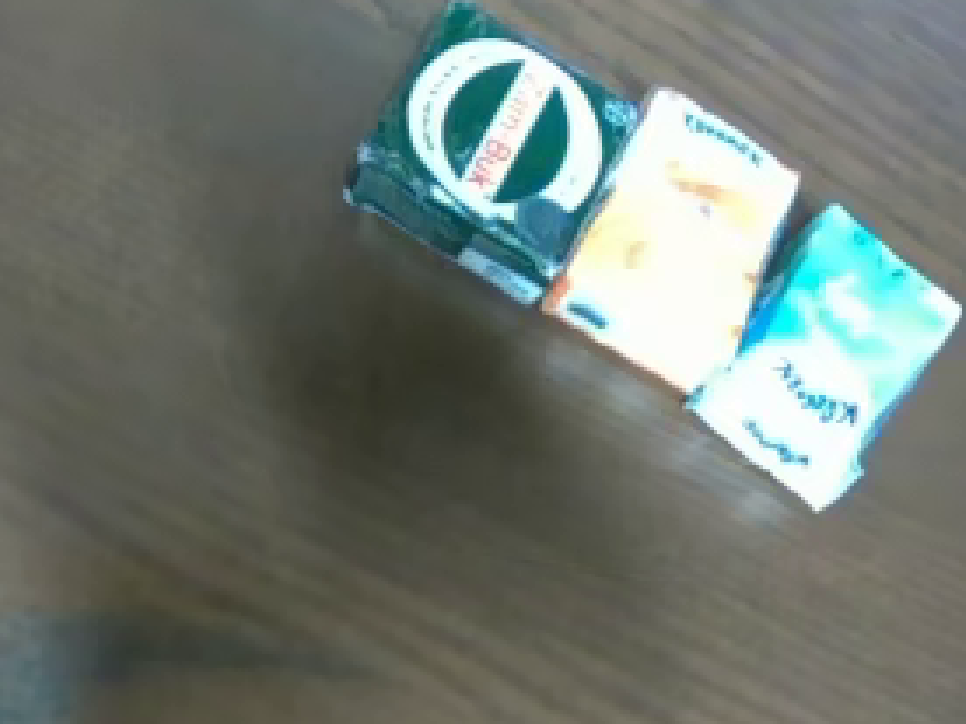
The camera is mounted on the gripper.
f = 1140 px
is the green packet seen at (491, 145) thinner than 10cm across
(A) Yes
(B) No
(A) Yes
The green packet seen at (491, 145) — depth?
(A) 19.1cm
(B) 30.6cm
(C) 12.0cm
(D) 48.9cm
(B) 30.6cm
